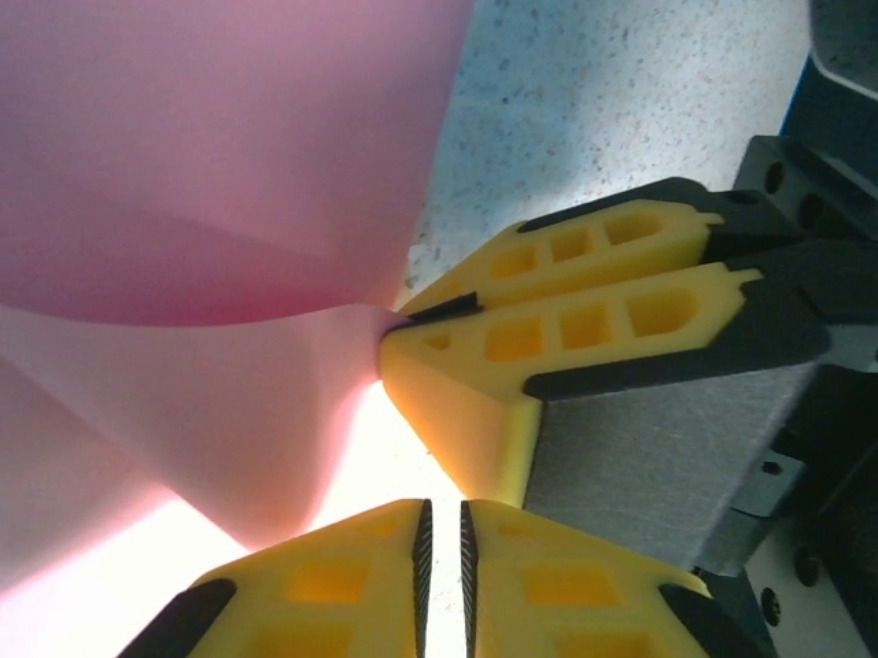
To line up with the paper at x=207, y=206, the gripper must shift left.
Along the tool axis, the paper at x=207, y=206 sits beyond the tool tip by 11 millimetres.
Aiming the end effector at the paper at x=207, y=206 requires, in the camera image, a move up.
